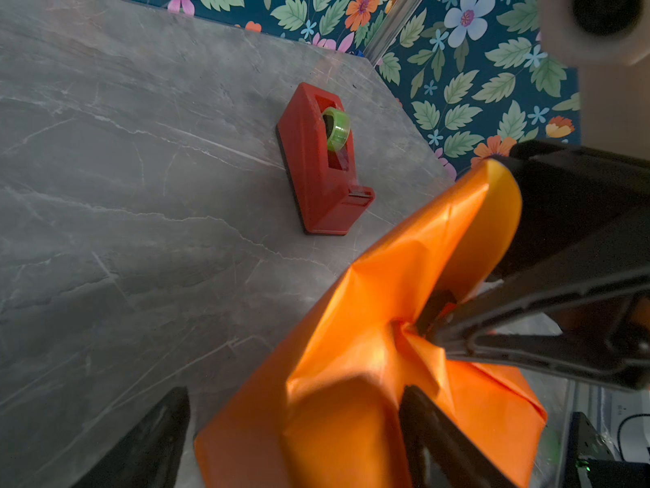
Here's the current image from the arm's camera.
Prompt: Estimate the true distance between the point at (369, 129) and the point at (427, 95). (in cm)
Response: 24.3

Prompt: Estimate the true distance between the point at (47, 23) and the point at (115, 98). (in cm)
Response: 9.5

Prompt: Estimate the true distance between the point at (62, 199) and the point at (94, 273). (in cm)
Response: 6.0

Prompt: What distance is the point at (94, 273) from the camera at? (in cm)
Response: 17.3

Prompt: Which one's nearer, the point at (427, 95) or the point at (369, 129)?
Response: point at (369, 129)

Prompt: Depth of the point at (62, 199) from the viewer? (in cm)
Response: 18.1

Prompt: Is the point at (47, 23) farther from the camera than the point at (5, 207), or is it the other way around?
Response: point at (47, 23)

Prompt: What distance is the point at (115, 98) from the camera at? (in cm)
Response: 24.1

